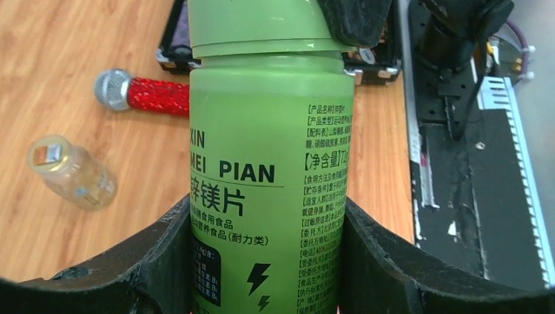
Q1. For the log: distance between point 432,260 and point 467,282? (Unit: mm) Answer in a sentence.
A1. The distance of point 432,260 from point 467,282 is about 17 mm.

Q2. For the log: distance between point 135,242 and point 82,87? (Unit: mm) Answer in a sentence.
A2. The distance of point 135,242 from point 82,87 is about 475 mm.

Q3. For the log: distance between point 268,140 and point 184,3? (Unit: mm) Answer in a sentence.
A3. The distance of point 268,140 from point 184,3 is about 470 mm.

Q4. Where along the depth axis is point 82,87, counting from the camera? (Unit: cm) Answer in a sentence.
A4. The z-distance from the camera to point 82,87 is 49.4 cm.

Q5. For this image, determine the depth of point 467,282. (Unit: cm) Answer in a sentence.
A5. Point 467,282 appears at a camera distance of 6.9 cm.

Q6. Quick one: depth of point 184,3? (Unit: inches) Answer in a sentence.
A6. Looking through the camera, point 184,3 is about 19.6 in away.

